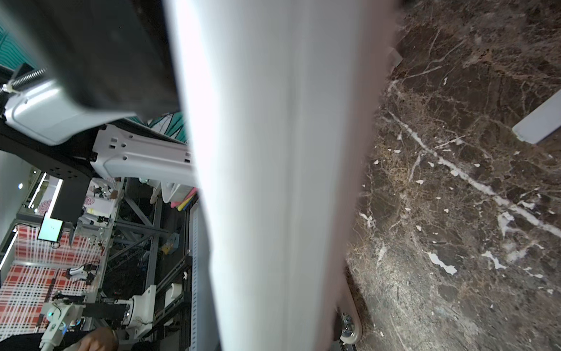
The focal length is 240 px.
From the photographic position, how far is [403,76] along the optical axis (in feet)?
1.265

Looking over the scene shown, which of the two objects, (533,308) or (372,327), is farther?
(372,327)

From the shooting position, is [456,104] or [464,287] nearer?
[464,287]

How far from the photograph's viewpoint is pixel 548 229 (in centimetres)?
22.3

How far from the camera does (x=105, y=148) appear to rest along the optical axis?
33.1cm

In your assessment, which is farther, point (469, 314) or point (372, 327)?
point (372, 327)

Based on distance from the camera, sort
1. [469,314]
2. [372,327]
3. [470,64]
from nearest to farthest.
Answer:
1. [469,314]
2. [372,327]
3. [470,64]

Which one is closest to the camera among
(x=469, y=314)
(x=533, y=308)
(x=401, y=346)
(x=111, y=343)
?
(x=533, y=308)

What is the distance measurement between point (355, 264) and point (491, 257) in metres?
0.147

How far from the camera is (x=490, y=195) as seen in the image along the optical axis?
0.857 ft

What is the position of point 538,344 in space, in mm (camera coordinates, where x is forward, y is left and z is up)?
(203, -212, -130)

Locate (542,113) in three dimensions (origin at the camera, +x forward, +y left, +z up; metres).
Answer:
(0.251, -0.245, 0.054)

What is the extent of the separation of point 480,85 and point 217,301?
1.221 feet

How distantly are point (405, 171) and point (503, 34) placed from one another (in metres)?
0.170

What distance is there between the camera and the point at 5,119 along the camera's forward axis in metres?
0.269

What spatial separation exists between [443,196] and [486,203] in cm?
3.9

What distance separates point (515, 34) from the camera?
29.6 centimetres

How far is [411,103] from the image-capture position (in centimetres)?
36.2

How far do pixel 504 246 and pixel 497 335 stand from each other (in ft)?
0.248

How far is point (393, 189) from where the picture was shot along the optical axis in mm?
339

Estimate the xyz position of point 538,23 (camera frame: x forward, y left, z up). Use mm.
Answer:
(284, -266, 146)

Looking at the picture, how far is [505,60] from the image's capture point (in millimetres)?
295

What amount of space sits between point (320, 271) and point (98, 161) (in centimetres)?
38.1
